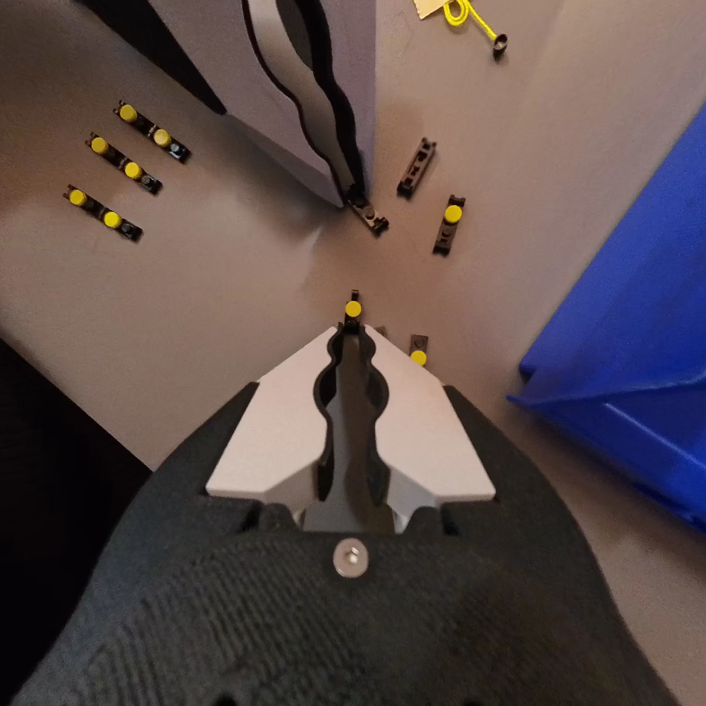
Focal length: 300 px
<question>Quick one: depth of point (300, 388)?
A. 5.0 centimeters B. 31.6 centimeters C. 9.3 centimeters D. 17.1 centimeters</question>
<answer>C.</answer>
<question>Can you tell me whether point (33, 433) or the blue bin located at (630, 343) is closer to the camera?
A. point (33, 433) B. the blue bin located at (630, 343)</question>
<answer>B.</answer>
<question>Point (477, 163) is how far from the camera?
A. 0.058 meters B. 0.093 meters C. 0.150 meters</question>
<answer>C.</answer>
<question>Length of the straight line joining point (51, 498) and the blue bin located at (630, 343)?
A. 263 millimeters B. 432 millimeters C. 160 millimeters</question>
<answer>A.</answer>
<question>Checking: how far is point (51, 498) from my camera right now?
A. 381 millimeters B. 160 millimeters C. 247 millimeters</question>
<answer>B.</answer>
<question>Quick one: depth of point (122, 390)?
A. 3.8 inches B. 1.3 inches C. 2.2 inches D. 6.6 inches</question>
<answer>D.</answer>
